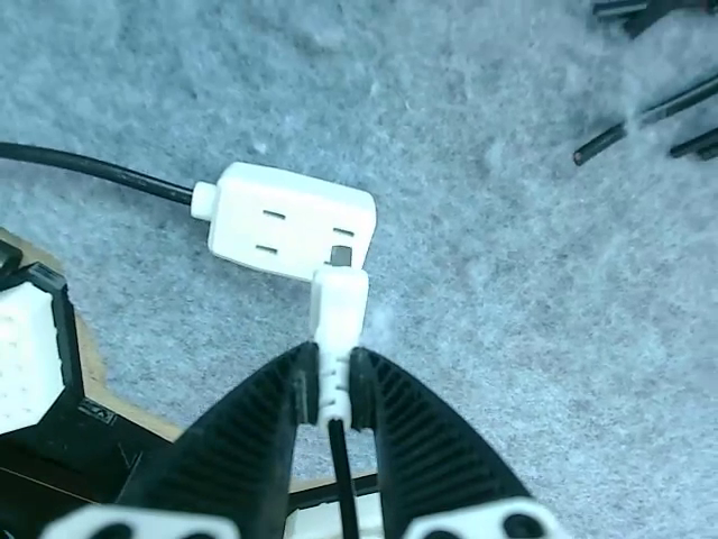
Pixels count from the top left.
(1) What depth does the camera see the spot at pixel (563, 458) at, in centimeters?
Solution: roughly 23.3 cm
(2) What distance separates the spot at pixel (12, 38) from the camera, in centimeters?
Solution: roughly 14.9 cm
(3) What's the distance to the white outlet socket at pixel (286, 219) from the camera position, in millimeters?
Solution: roughly 158 mm
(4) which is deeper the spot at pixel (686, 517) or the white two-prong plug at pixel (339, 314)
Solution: the spot at pixel (686, 517)
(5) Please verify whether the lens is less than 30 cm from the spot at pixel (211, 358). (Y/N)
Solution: Y
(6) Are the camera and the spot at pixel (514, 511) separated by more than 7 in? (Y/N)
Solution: N
